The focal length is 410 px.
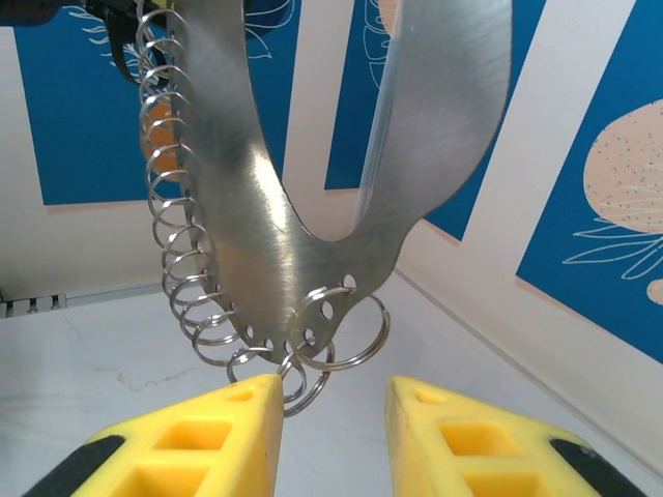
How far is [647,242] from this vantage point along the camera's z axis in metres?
0.531

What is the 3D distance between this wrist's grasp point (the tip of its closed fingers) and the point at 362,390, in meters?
0.513

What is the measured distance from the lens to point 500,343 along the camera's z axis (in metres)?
0.739

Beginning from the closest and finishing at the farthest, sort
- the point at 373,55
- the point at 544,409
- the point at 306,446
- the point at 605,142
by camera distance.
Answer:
the point at 306,446 < the point at 605,142 < the point at 544,409 < the point at 373,55

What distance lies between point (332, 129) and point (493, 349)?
533mm

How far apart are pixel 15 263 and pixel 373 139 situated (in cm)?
71.8

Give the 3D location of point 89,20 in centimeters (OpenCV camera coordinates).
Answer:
(-32.8, -31.3, 55.1)

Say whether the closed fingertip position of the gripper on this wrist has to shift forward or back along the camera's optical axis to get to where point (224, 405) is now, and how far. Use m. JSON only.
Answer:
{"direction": "back", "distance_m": 0.019}

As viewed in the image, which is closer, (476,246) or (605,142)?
(605,142)

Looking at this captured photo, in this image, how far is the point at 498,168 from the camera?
2.301 feet

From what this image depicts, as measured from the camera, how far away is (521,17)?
2.086 ft

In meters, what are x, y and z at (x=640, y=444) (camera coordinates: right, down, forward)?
(0.435, 0.274, 0.564)

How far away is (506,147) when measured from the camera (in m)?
0.686

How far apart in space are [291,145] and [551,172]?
0.471m

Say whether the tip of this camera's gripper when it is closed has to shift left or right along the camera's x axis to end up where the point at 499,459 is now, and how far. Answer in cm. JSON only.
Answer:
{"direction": "right", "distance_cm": 2.4}

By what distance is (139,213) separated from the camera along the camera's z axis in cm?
71.9

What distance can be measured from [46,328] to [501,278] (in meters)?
0.731

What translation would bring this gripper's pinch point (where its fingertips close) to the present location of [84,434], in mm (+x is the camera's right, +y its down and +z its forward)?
(-274, 173, 354)

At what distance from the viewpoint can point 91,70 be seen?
0.581m

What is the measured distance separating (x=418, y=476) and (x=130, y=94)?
27.49 inches

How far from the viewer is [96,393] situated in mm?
497

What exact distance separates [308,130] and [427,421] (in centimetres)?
80.3

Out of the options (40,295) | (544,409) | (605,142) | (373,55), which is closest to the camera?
(605,142)

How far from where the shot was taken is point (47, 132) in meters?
0.587

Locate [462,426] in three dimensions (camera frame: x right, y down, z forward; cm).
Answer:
(2.3, 3.1, 7.1)

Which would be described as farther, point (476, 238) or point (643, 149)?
point (476, 238)

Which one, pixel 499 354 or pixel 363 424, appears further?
pixel 499 354
